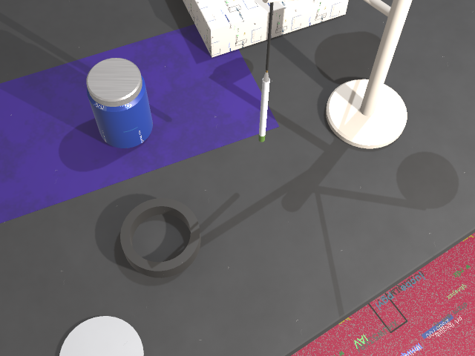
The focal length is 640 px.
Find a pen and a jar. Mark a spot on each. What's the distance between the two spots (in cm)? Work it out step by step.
Pen: pixel (263, 107), depth ~ 72.2 cm
Jar: pixel (119, 102), depth ~ 79.3 cm
Difference in the image plane ~ 17.6 cm
Depth difference = 79.3 - 72.2 = 7.1 cm
Distance = sqrt(difference in the image plane**2 + depth difference**2) = sqrt(17.6**2 + 7.1**2) = 19.0 cm
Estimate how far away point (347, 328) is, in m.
1.383
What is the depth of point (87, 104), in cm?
92.1
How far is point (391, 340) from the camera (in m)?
1.371
